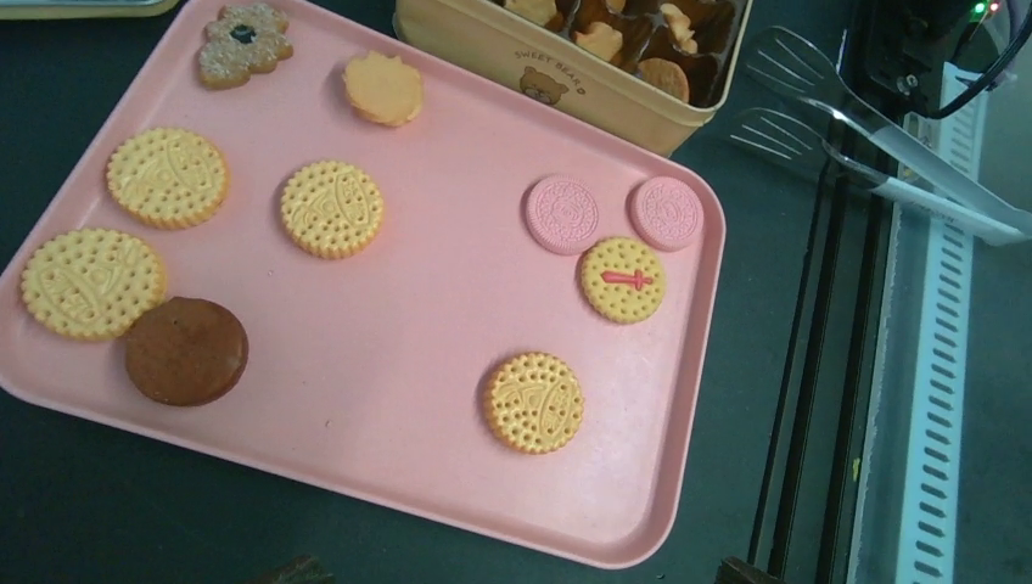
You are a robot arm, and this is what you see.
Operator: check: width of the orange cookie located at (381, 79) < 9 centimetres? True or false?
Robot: true
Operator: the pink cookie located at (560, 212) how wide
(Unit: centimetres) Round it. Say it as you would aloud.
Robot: four centimetres
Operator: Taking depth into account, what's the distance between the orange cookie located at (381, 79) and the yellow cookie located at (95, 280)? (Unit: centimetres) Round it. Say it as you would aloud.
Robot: sixteen centimetres
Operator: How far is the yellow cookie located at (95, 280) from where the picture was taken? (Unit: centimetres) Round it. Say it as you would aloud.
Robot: twenty-two centimetres
